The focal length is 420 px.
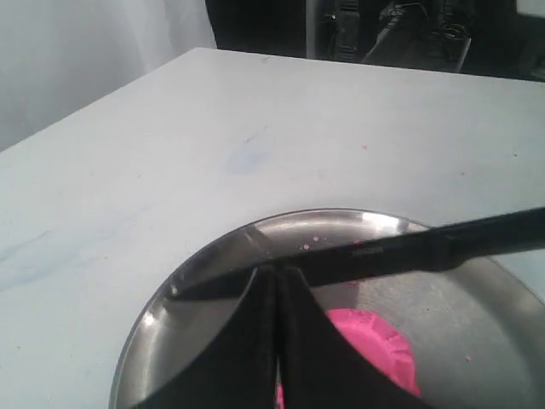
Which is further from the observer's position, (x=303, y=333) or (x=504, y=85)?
(x=504, y=85)

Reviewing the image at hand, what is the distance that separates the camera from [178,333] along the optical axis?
0.281m

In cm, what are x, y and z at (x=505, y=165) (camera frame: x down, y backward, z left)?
(-1.9, -41.4, -22.9)

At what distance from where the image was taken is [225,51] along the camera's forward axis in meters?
0.809

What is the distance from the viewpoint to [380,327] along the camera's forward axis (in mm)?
230

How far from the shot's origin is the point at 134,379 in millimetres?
251

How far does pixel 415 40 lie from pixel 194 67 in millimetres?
2194

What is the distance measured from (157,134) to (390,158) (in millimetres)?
289

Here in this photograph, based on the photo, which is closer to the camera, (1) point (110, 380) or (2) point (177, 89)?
(1) point (110, 380)

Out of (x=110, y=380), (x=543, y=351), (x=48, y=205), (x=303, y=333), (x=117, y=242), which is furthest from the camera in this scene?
(x=48, y=205)

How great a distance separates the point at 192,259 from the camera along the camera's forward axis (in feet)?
1.040

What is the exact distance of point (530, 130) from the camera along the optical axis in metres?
0.466

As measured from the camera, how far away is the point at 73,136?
1.816 feet

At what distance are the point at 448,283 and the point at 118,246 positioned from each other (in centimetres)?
26.5

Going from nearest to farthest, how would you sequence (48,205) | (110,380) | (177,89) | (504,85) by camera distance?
(110,380) → (48,205) → (504,85) → (177,89)

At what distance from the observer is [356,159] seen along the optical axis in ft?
1.471

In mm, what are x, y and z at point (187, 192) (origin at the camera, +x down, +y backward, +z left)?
(7, -424, 84)

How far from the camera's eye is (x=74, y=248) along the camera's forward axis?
1.214 feet

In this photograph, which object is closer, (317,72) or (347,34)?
(317,72)

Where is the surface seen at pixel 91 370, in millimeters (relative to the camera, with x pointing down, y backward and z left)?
(120, -274, 116)

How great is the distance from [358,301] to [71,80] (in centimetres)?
54.7

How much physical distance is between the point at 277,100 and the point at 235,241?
0.310m

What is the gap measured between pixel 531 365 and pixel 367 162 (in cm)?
24.3
